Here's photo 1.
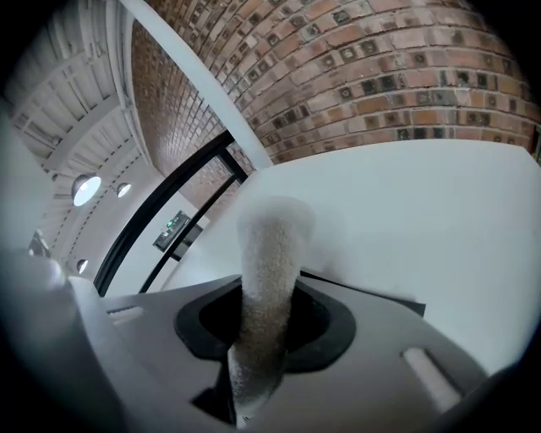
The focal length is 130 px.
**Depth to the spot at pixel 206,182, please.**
174.2 centimetres

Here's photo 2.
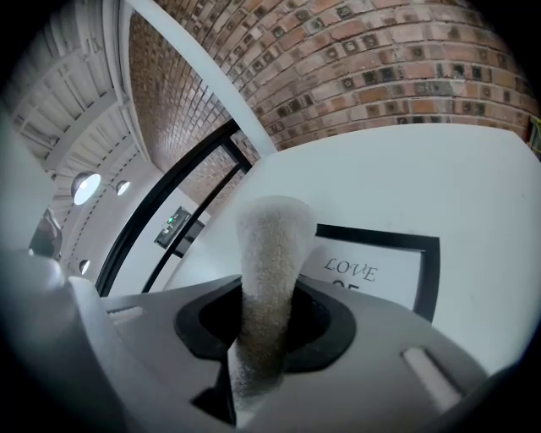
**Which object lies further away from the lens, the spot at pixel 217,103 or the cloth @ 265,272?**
the spot at pixel 217,103

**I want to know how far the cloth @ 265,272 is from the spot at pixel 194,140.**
150.0 centimetres

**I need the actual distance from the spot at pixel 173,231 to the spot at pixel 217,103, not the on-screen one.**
471.3 centimetres

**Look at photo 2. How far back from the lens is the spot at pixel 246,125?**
50.5 centimetres

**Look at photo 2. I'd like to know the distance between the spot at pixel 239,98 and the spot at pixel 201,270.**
63.4 centimetres

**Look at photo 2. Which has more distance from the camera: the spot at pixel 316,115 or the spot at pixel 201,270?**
the spot at pixel 316,115

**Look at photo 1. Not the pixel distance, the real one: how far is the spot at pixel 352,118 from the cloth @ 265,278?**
56.1 centimetres

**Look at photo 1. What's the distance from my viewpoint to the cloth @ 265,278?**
7.8 centimetres

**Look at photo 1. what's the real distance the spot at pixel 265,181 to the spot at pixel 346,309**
34.4 centimetres

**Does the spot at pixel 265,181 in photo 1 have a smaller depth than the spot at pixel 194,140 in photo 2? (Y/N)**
Y

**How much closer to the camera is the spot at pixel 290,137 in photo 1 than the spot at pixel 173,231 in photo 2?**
331.8 centimetres

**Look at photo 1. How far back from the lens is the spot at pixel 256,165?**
60.2 centimetres

